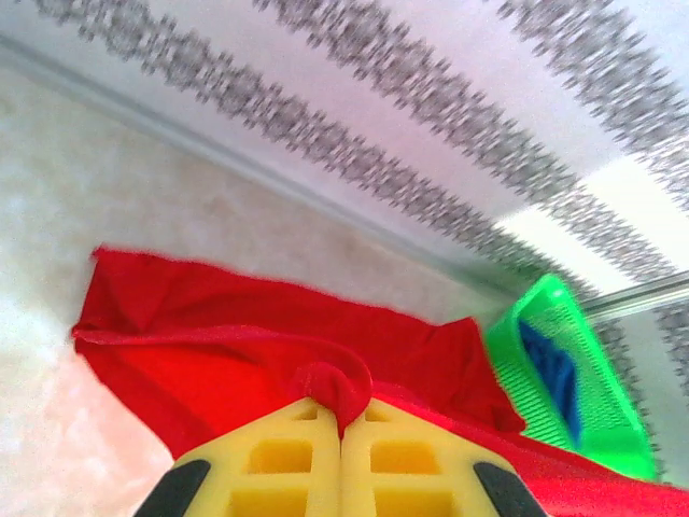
Next: the spot at [337, 391] or the spot at [454, 393], which is closer to the camera? Reply in plain English. -> Comparing the spot at [337, 391] with the spot at [454, 393], the nearer to the camera is the spot at [337, 391].
How much more remote from the camera is the spot at [328, 140] than the spot at [234, 79]? Reply in plain English. -> The depth gap between the spot at [234, 79] and the farther spot at [328, 140] is 72mm.
I'm wondering how far the spot at [328, 140] is from the spot at [454, 393]. Reply in plain English. -> As the crow flies, the spot at [454, 393] to the spot at [328, 140] is 371mm.
How far away does the spot at [512, 158] sit from the point where this was shot? Reply in plain English. -> The spot at [512, 158] appears at a camera distance of 542mm.
How far is it from the spot at [512, 158] over to the spot at [234, 79]? Reply in plain English. -> The estimated distance from the spot at [234, 79] to the spot at [512, 158] is 354mm.
